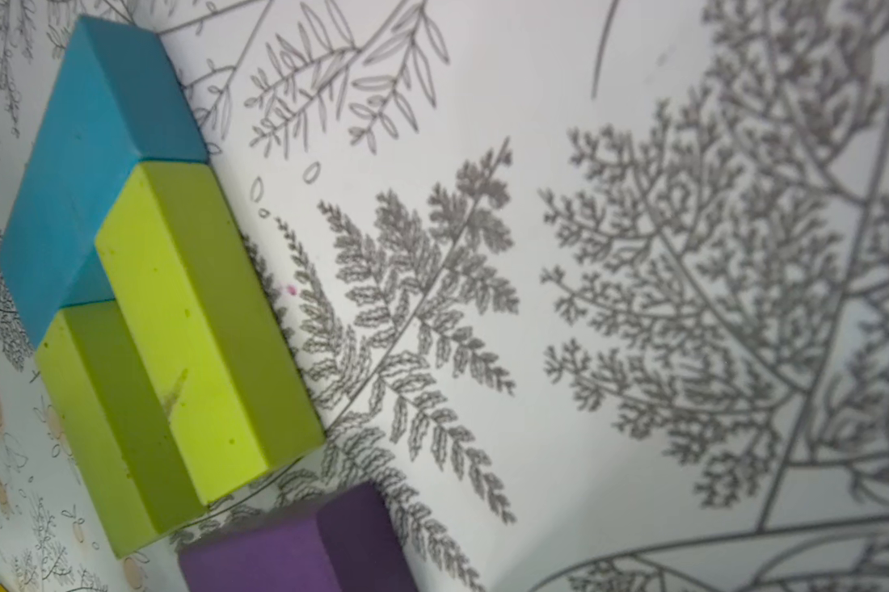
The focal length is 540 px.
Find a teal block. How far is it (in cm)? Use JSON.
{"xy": [120, 117], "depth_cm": 10.2}
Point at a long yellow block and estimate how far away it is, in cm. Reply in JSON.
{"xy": [211, 346], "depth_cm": 10.0}
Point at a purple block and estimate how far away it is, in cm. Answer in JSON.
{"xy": [303, 588], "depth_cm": 9.9}
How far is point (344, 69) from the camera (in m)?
0.088
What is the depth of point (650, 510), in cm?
7.5
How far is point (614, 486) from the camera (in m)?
0.077
